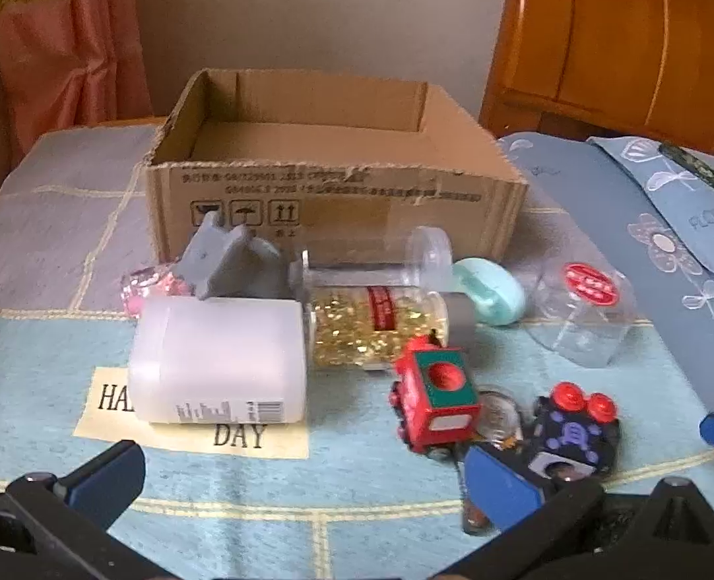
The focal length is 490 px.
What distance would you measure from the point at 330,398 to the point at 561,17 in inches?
34.45

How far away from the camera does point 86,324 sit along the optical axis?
271 mm

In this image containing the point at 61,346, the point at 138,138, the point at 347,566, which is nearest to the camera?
the point at 347,566

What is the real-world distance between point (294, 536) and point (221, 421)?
0.066 meters

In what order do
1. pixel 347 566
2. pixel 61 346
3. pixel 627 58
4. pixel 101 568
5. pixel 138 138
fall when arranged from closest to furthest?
pixel 101 568
pixel 347 566
pixel 61 346
pixel 138 138
pixel 627 58

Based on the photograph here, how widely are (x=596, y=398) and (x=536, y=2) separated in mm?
809

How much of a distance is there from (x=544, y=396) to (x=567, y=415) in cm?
2.1

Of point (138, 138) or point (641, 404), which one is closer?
point (641, 404)

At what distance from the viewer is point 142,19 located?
0.829 metres

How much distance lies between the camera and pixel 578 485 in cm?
9.1

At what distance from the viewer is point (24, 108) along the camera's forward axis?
621 mm

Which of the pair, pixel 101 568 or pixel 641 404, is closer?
pixel 101 568

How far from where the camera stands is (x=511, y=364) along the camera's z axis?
29.8 centimetres

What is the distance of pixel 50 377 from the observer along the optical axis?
0.237 m

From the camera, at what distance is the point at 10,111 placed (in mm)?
628

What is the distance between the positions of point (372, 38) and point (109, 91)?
0.549 m

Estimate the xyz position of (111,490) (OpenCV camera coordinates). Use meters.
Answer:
(-0.059, 0.048, 0.101)

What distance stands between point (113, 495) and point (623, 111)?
1104 millimetres

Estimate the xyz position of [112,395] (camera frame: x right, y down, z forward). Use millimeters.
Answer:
(-131, 56, 237)

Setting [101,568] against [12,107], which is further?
[12,107]

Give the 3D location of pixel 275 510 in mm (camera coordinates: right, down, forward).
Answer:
(-36, 99, 204)

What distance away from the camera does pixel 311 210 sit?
1.007ft

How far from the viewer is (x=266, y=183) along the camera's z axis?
0.289m
